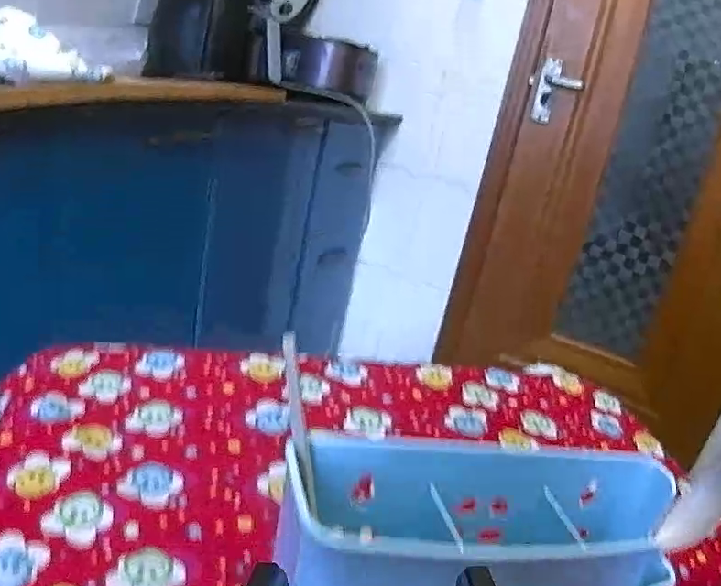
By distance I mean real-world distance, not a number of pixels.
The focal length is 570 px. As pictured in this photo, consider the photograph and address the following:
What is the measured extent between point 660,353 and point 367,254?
877 millimetres

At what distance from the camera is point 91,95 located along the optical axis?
1.808 feet

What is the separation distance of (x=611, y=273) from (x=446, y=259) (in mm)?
457

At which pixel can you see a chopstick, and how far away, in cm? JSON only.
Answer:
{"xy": [296, 403], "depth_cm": 19.7}

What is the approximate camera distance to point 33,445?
0.312 meters

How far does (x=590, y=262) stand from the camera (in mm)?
1422

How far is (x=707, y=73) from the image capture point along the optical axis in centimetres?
118.6

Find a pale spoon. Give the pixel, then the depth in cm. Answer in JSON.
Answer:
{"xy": [702, 504], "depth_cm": 23.6}

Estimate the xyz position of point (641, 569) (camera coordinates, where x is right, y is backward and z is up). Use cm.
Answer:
(11.8, -19.2, -10.8)

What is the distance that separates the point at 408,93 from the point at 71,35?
2.871 ft

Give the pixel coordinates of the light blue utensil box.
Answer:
[464,531]

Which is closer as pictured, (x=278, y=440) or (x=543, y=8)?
(x=278, y=440)

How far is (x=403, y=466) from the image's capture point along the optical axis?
0.732 feet

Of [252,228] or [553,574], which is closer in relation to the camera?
[553,574]

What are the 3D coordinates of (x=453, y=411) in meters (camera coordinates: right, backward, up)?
(0.079, -0.463, -0.098)

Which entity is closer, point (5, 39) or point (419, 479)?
point (419, 479)

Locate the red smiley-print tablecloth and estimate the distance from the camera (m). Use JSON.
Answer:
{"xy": [97, 504], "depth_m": 0.281}

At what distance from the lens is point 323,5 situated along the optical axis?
1507 mm

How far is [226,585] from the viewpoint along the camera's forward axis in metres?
0.252

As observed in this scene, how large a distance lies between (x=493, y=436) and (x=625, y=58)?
1229 mm

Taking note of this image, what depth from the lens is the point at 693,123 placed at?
4.051 ft
